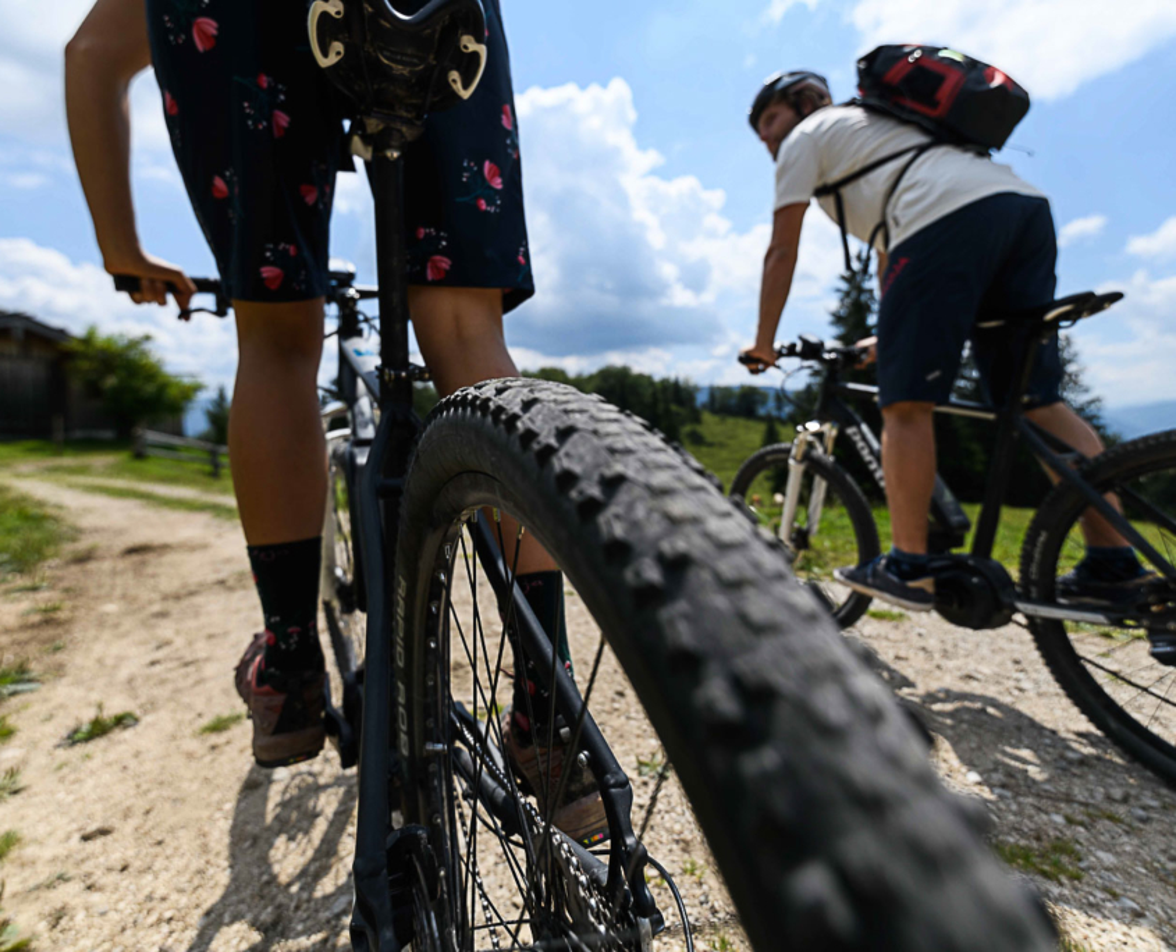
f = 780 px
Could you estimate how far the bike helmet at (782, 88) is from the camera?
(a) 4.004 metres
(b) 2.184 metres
(b)

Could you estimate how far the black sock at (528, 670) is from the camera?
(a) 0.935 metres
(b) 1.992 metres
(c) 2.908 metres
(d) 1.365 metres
(a)

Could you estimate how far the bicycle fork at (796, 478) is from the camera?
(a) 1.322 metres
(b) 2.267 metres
(b)

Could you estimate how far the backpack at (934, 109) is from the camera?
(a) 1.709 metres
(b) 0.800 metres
(a)

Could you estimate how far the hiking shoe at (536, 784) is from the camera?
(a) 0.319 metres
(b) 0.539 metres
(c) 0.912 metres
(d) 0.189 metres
(c)

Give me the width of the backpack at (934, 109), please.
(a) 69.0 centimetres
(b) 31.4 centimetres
(b)

